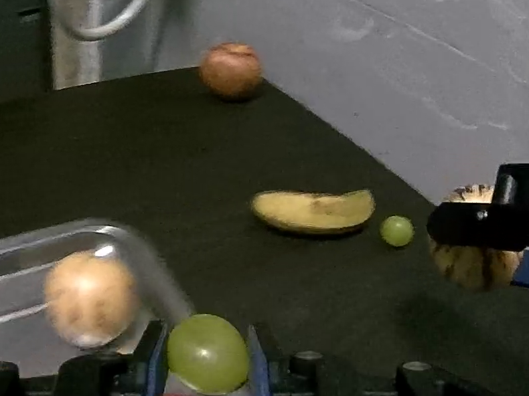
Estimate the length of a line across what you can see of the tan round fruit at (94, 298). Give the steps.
True size ≈ 5.4 cm
Opposite edges: (46, 310), (137, 288)
Size in pixels = √((137 - 46)² + (310 - 288)²) = 94 px
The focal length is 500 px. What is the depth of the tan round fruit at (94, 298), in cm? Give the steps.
Depth = focal length × true size / size in pixels = 500 × 5.4 / 94 = 28.7 cm
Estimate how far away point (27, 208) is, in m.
0.37
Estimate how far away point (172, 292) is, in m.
0.31
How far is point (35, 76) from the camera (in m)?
1.18
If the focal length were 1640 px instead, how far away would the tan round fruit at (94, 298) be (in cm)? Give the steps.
Depth = focal length × true size / size in pixels = 1640 × 5.4 / 94 = 94.2 cm
